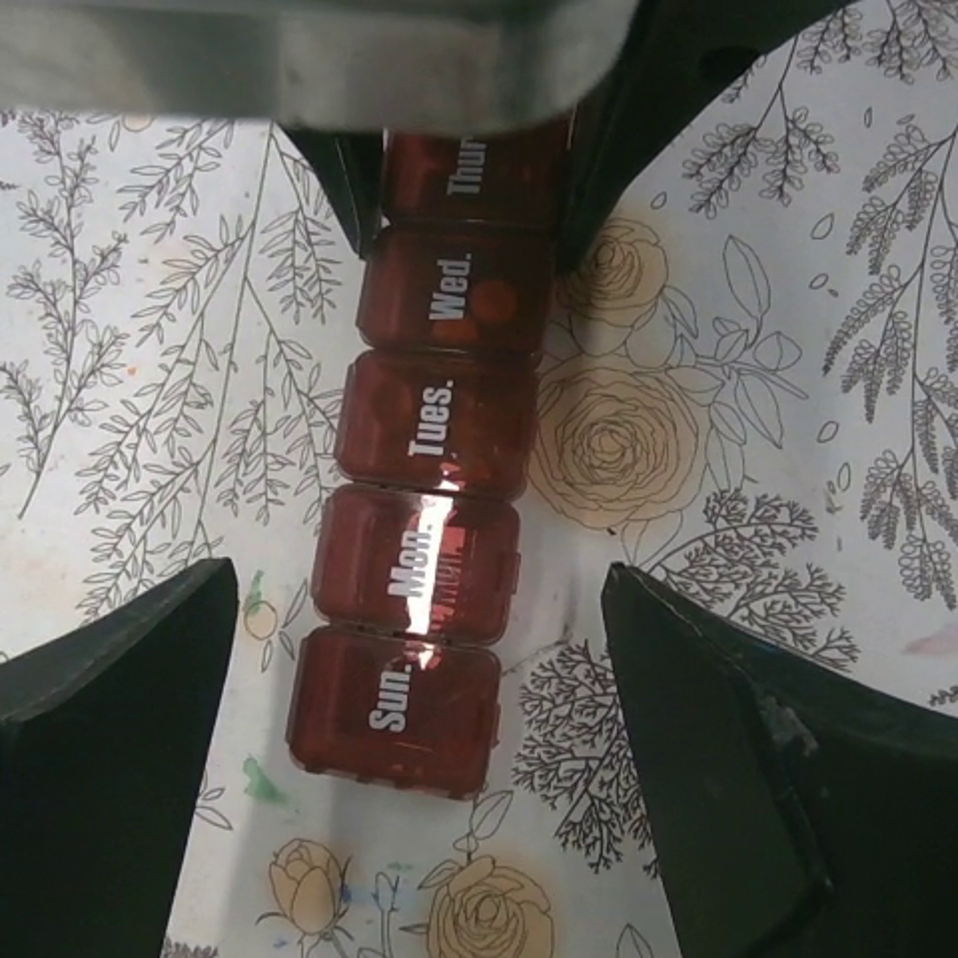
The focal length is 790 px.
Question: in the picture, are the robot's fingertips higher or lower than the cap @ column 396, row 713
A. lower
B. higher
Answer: B.

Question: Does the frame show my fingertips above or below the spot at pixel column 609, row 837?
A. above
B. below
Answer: A.

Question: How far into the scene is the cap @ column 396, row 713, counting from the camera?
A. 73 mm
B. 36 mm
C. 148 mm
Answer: C.

